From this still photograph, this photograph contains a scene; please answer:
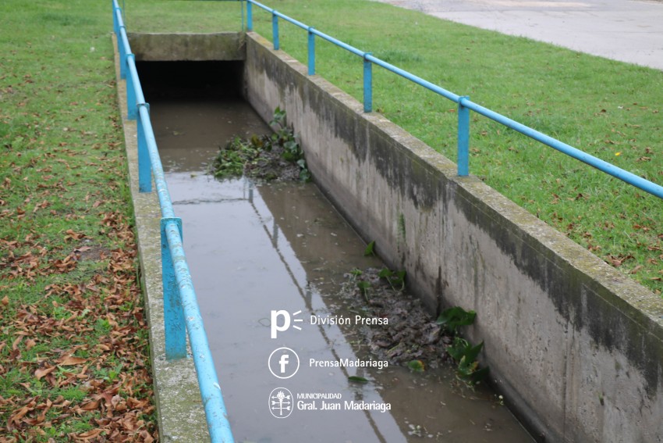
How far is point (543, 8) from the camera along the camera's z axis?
23.4 meters

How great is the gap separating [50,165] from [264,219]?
8.89 feet

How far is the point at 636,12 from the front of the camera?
22016mm

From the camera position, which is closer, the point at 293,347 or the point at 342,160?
the point at 293,347

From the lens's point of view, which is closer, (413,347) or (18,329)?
(18,329)

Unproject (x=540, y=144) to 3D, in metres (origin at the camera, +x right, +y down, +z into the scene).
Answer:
(2.16, -0.80, 8.82)

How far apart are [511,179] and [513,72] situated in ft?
18.5

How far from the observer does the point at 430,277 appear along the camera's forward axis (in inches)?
303

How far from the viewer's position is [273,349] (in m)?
7.20

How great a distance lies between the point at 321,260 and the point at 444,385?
291 cm

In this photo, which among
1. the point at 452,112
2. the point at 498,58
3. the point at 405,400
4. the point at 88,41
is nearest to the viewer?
the point at 405,400

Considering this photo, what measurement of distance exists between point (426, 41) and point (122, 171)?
9225 mm

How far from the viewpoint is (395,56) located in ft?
45.3

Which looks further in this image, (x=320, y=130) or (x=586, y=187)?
(x=320, y=130)

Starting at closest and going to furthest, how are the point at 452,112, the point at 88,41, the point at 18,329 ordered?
the point at 18,329 → the point at 452,112 → the point at 88,41

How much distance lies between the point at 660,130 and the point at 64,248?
6280mm

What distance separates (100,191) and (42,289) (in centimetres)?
226

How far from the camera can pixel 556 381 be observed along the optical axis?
18.2 feet

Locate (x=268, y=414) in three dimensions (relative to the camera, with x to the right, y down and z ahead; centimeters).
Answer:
(-46, 142, 627)

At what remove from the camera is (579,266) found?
5223 mm

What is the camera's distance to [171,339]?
14.5 ft

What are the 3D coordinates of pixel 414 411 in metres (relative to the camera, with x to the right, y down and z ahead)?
(0.62, 1.41, 6.33)

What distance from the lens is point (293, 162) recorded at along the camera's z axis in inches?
501
